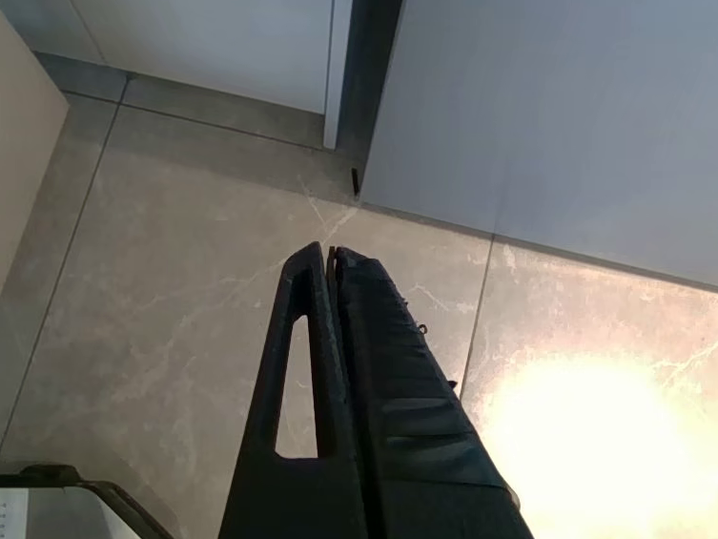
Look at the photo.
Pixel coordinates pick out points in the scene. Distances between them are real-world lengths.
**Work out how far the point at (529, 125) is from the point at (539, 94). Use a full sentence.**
The Euclidean distance from the point at (529, 125) to the point at (539, 94) measures 5 cm.

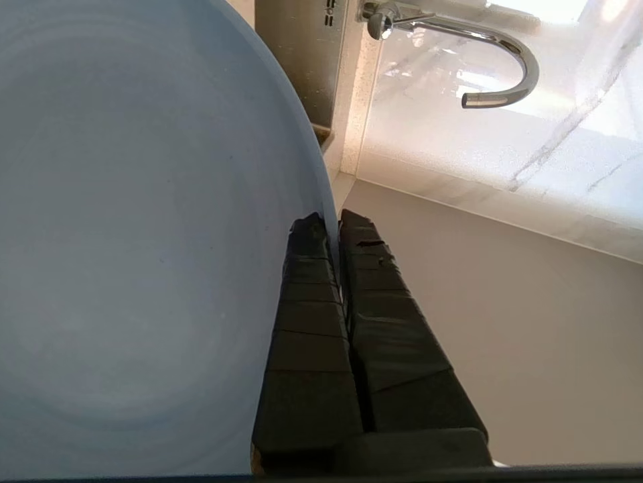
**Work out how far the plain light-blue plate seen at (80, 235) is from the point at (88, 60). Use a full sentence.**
The Euclidean distance from the plain light-blue plate seen at (80, 235) to the point at (88, 60) measures 6 cm.

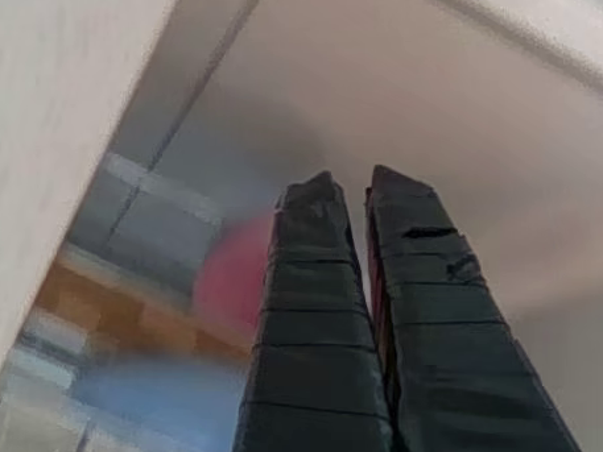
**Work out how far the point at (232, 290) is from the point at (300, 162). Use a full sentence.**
The Euclidean distance from the point at (232, 290) to the point at (300, 162) measures 13 cm.

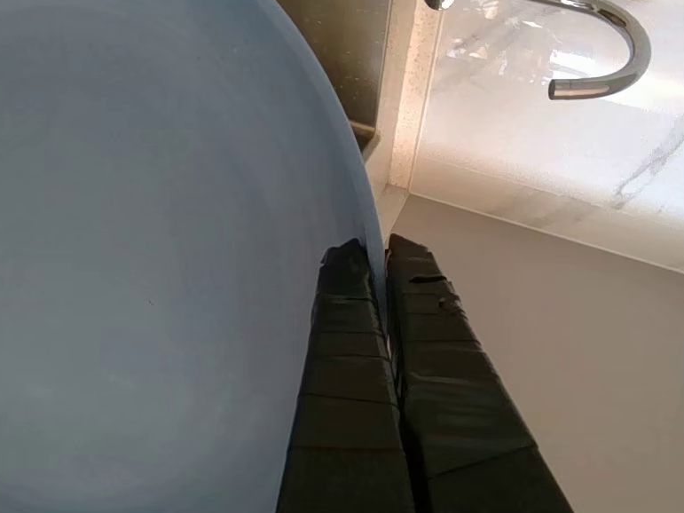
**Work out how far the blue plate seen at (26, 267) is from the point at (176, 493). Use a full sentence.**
The Euclidean distance from the blue plate seen at (26, 267) to the point at (176, 493) measures 7 cm.

